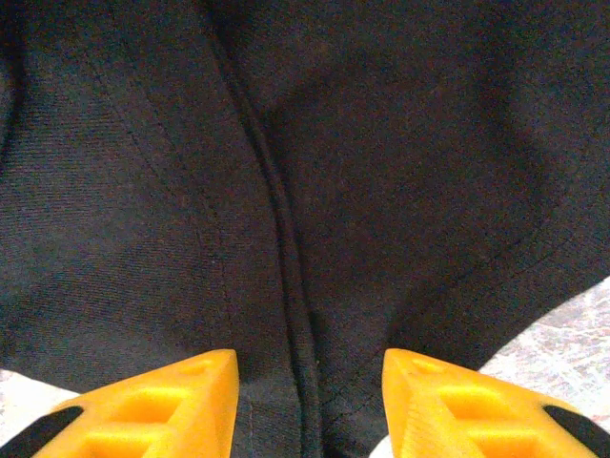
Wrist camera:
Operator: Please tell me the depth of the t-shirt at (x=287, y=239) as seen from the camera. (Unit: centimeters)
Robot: ~8.7 cm
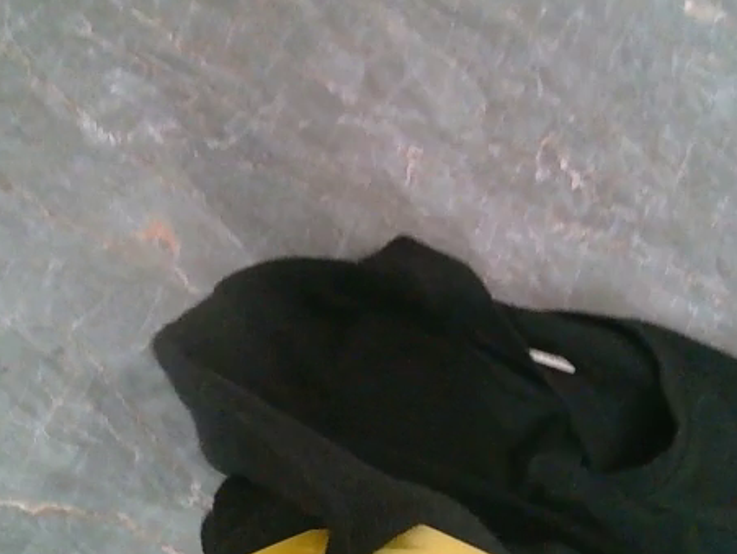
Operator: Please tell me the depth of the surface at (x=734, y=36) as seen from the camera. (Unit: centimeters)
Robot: ~46.5 cm
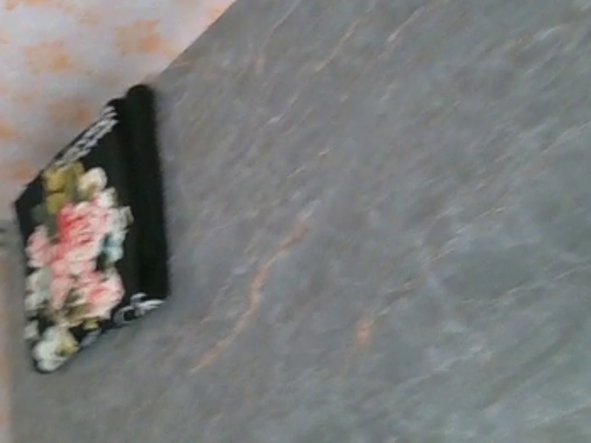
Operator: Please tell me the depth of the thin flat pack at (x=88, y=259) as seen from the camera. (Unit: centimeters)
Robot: ~66.3 cm
